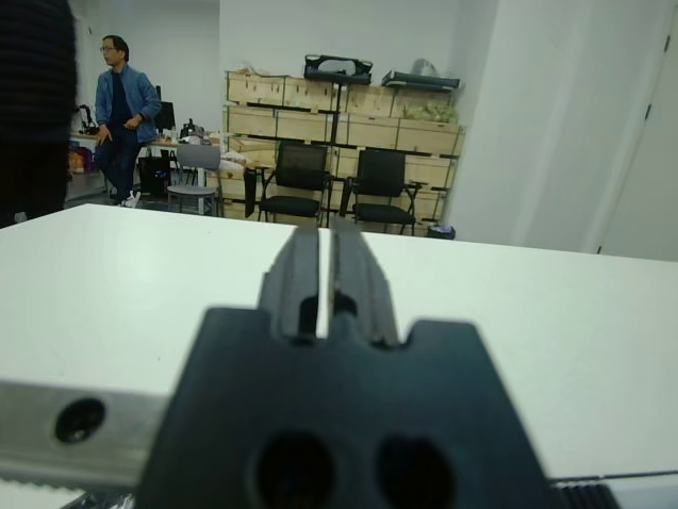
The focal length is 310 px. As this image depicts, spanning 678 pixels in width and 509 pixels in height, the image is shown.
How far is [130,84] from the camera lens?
2425 millimetres

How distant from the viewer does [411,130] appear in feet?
8.105

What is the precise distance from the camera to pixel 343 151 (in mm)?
2470

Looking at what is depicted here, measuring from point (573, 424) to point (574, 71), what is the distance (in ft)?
8.907

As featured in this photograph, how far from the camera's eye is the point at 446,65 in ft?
8.938

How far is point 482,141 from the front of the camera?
2.376 meters

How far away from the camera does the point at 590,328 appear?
387 mm

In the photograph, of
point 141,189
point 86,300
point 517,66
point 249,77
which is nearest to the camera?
point 86,300

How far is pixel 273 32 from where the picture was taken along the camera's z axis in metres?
2.689

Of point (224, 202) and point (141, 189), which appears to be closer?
point (224, 202)

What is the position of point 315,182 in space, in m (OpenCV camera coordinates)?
(-0.179, -0.546, 2.382)

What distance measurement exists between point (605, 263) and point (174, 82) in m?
3.831

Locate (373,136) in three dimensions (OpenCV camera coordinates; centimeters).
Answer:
(26.7, -92.9, 250.5)

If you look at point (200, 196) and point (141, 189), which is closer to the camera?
point (200, 196)

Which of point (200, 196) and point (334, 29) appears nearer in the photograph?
point (200, 196)

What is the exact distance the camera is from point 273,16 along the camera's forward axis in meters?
2.650

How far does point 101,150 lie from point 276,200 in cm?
181.6

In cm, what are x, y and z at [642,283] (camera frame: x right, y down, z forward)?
(52.7, 5.1, 56.6)

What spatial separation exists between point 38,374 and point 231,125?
281.5 cm

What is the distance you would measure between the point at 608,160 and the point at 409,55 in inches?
66.74

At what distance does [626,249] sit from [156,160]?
389.2cm

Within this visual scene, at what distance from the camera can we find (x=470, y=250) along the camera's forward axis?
0.640 m

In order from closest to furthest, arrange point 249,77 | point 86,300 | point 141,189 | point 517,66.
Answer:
point 86,300 → point 517,66 → point 249,77 → point 141,189
